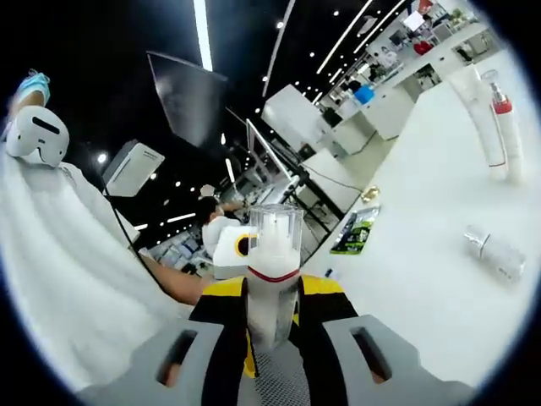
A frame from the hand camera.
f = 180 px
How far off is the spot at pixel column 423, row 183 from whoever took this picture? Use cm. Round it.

From where the picture was taken, the spot at pixel column 423, row 183 is about 30 cm away.

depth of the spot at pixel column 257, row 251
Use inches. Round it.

The z-distance from the camera to the spot at pixel column 257, row 251 is 4 in.

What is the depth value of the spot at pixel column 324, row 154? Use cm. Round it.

The spot at pixel column 324, row 154 is at a depth of 202 cm.

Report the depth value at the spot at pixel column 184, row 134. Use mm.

Along the camera's viewing axis, the spot at pixel column 184, row 134 is 853 mm out.

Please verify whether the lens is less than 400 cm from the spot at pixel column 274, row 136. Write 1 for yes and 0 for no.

0

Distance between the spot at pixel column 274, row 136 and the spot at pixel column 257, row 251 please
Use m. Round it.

distance from the spot at pixel column 274, row 136 to the spot at pixel column 257, row 251 is roughly 5.70 m

